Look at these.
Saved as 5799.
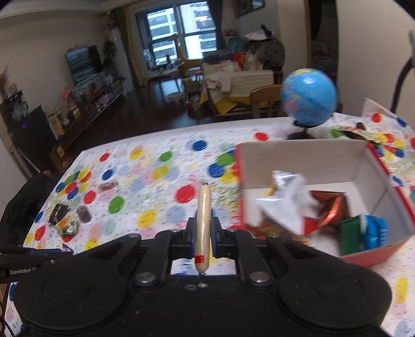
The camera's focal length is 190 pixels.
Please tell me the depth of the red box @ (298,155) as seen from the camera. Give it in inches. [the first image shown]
12.6 inches.

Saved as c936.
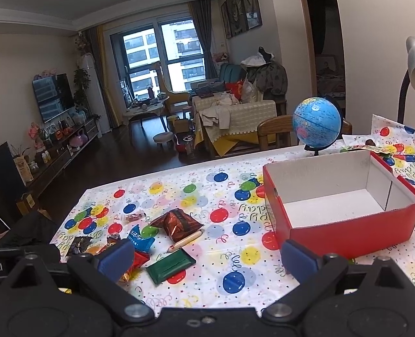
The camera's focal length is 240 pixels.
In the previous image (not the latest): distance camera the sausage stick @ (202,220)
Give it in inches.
4.9 inches.

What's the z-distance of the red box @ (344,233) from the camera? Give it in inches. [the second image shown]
12.5 inches.

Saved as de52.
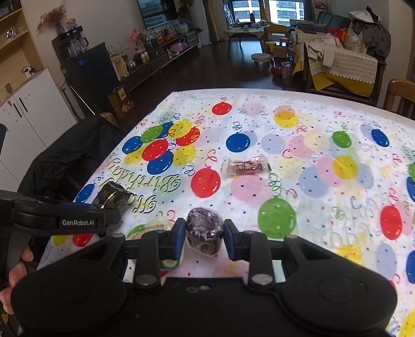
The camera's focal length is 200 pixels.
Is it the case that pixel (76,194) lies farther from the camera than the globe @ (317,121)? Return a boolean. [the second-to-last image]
True

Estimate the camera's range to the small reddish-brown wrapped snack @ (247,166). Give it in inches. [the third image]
10.0 inches.

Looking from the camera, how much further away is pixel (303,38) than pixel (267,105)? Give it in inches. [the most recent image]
50.9 inches.

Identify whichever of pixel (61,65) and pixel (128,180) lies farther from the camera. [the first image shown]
Pixel (61,65).

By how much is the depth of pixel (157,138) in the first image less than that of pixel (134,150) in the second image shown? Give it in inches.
105.3 inches.

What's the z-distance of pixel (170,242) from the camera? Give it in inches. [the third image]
3.7 inches.

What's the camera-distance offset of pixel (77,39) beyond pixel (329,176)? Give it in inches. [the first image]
81.3 inches.

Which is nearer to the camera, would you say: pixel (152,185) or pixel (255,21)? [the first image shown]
Pixel (152,185).

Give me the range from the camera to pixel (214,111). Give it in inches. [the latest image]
14.8 inches.

